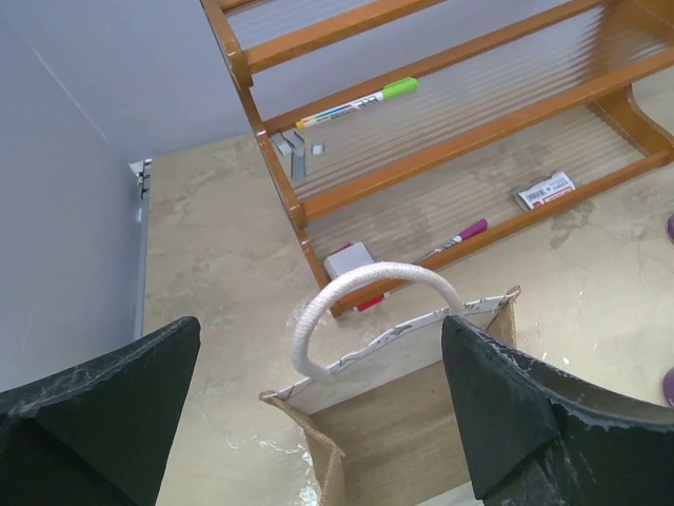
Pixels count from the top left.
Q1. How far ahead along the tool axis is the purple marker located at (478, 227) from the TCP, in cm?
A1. Approx. 30 centimeters.

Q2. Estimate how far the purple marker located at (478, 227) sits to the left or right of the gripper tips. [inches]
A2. Right by 7 inches.

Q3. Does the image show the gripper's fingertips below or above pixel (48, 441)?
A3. Above.

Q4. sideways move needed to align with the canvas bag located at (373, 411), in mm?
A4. Right by 42 millimeters.

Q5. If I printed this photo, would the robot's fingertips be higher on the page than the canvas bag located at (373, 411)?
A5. Yes.

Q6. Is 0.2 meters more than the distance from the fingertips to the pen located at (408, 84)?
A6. No.

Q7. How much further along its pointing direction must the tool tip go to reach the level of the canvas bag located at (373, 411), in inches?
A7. Approx. 4 inches.

